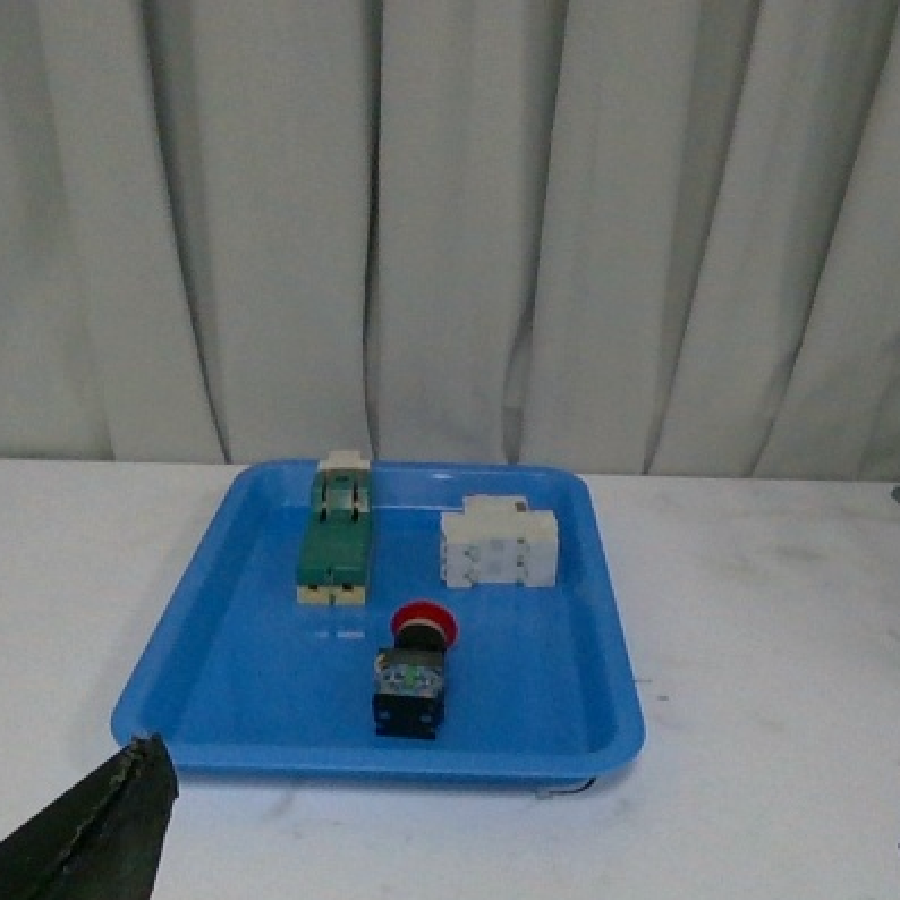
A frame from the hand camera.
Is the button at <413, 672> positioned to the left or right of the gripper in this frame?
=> Left, that's it.
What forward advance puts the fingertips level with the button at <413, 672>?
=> 12.0 in forward.
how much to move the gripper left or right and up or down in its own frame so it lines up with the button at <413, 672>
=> Move 1.0 in left and 8.7 in down.
